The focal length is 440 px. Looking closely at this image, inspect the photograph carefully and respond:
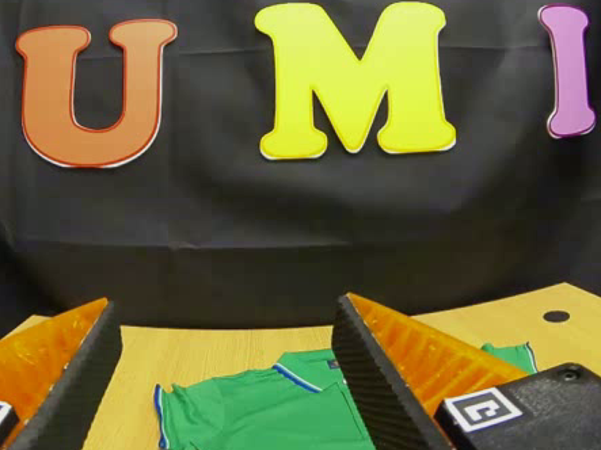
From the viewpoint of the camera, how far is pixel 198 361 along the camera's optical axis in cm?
59.8

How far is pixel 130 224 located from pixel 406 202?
0.451 meters

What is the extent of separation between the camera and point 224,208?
2.241 ft

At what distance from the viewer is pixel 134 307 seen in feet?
2.333

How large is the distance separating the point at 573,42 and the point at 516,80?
0.551ft

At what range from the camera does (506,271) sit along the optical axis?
751mm

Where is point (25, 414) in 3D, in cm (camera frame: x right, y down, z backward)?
(-5.9, 5.5, -7.9)

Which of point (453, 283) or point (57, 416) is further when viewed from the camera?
point (453, 283)

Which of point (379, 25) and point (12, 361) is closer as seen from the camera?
point (12, 361)

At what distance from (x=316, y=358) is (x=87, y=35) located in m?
0.718

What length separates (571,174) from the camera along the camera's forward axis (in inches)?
27.50

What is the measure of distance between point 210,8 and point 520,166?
63.6 centimetres

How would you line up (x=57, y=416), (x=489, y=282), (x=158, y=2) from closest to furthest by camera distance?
1. (x=57, y=416)
2. (x=158, y=2)
3. (x=489, y=282)

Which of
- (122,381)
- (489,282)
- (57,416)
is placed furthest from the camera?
(489,282)

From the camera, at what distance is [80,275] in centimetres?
68.3

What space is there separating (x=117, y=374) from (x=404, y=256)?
0.491 meters

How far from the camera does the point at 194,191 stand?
0.678m

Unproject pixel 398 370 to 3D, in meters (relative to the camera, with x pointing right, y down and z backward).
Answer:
(0.027, 0.045, -0.110)

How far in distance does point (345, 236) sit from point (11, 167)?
58.8 centimetres

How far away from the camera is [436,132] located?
0.694 meters

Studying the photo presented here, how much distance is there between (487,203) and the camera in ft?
2.359

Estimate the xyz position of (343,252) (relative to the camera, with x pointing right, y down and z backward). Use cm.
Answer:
(7.1, 5.3, -71.0)

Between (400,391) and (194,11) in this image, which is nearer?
(400,391)
